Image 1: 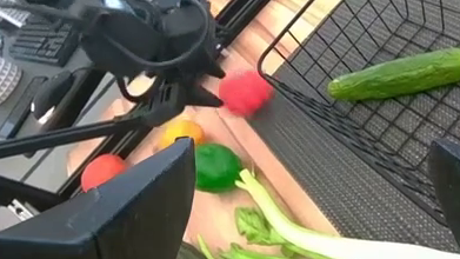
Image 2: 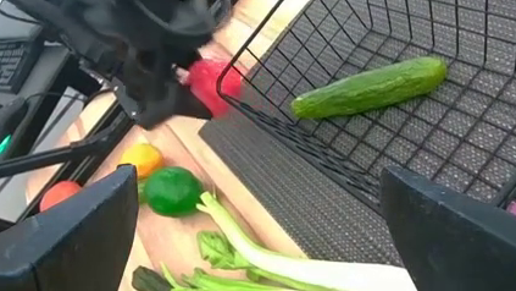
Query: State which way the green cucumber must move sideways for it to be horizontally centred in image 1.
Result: left
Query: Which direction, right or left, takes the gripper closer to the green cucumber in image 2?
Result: right
